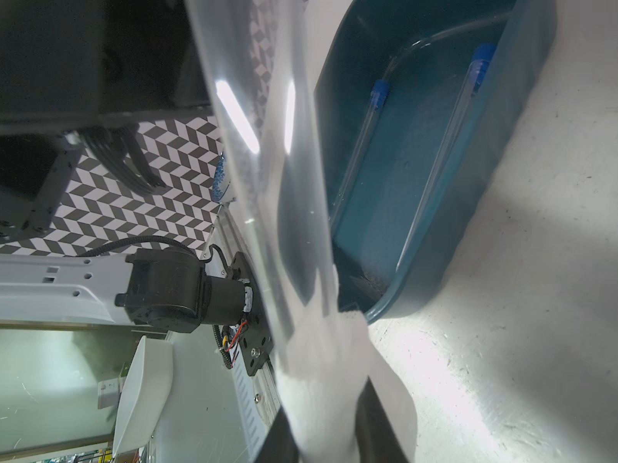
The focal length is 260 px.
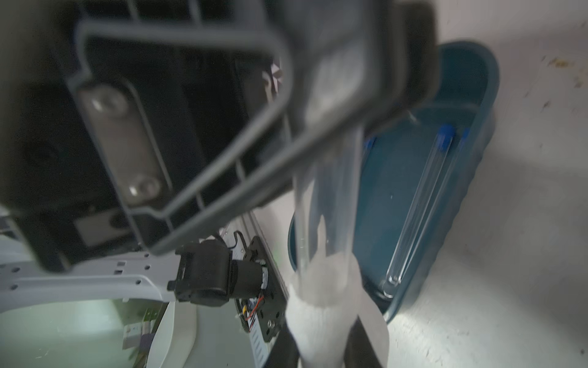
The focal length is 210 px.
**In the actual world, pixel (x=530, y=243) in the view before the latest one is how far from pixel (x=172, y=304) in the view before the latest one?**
306 mm

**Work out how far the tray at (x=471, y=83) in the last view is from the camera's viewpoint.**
187 mm

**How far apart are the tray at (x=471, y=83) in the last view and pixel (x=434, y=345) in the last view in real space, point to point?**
217 mm

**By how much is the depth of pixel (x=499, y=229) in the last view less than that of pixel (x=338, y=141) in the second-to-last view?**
81 mm

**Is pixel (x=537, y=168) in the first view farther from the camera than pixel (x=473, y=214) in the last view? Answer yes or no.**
no

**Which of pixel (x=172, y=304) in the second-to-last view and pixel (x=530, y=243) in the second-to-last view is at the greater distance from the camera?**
pixel (x=172, y=304) in the second-to-last view

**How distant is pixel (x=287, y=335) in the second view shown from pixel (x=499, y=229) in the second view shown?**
186 mm

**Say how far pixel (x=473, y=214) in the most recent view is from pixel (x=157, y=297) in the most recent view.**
376 mm

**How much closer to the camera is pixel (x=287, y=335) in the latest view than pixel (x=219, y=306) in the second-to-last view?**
260 mm

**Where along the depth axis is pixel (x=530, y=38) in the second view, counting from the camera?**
185 mm

